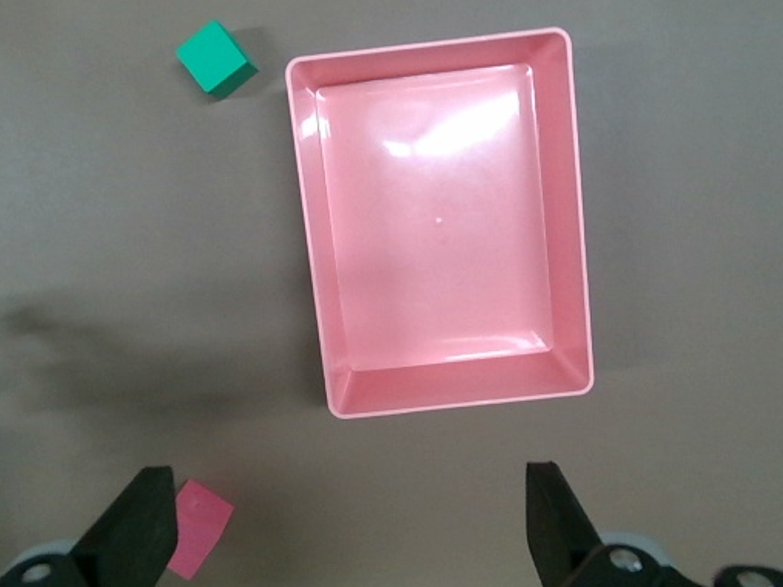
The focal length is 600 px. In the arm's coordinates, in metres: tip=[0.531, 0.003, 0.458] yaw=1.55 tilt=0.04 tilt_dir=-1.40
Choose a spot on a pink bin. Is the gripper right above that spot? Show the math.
Pink bin: pixel (574, 225)
Where the gripper would land: (393, 257)
Error right in the picture ≈ 0.161 m
Error up in the picture ≈ 0.039 m
Picture right, in the arm's axes = (cos(yaw), sin(yaw)) = (cos(1.55), sin(1.55)) = (0.021, 1.000)
Picture up, in the arm's axes = (-sin(yaw), cos(yaw)) = (-1.000, 0.021)
Move = error right × picture right + error up × picture up = 0.161 × (0.021, 1.000) + 0.039 × (-1.000, 0.021) = (-0.036, 0.162) m
Target = tip + move = (0.531, 0.003) + (-0.036, 0.162) = (0.495, 0.165) m
Distance to move = √((-0.036)² + 0.162²) = 0.166 m
Lined up (within 0.02 m)? 0.166 ≥ 0.02, so no
